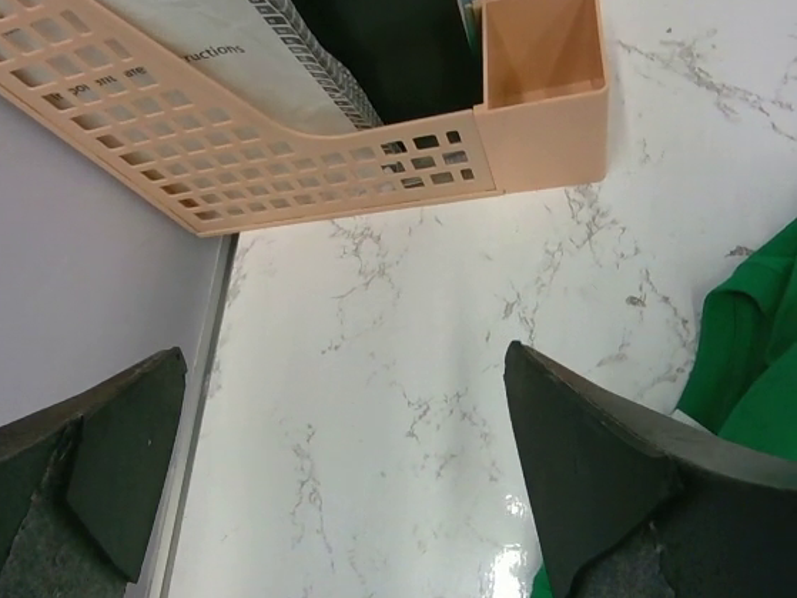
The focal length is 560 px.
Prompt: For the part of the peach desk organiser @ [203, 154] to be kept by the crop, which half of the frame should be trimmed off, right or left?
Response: right

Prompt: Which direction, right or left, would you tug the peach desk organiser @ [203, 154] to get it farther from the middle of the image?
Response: left

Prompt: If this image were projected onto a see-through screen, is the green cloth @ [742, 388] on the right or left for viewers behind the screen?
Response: left

